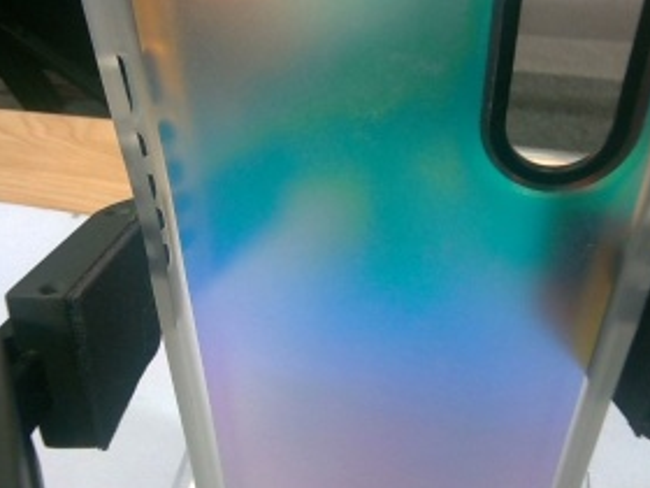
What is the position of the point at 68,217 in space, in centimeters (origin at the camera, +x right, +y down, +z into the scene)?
(-15.3, -1.6, 29.8)

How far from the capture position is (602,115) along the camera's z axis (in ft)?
4.249

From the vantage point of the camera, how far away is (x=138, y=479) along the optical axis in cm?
20.5

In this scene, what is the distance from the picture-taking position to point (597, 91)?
52.89 inches

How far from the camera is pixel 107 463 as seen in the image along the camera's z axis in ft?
0.691

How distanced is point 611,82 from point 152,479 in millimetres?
1521

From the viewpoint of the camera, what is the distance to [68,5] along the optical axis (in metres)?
1.316

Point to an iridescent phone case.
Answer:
(384, 307)

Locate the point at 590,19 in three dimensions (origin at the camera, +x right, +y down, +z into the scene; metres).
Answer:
(0.750, -0.633, 1.418)

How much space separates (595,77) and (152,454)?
4.979 feet

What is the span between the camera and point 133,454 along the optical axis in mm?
212

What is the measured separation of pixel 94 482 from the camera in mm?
207

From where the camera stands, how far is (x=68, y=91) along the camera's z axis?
57.13 inches

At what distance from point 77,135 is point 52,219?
0.108m
